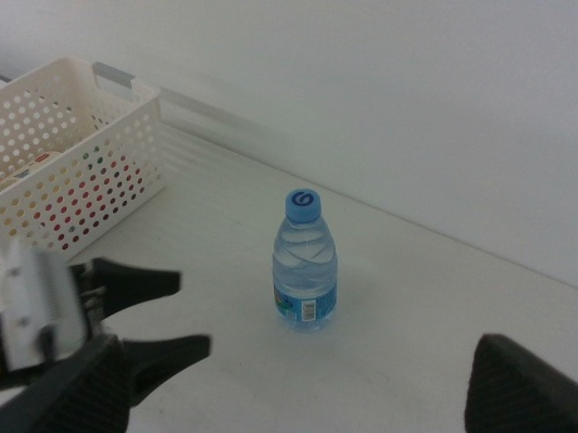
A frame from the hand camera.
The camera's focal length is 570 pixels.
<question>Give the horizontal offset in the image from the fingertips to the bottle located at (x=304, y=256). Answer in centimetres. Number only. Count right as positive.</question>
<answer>2.9</answer>
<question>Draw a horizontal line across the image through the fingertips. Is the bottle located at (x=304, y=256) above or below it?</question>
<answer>above</answer>
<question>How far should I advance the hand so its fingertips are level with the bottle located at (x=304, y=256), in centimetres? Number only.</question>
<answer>37.9</answer>
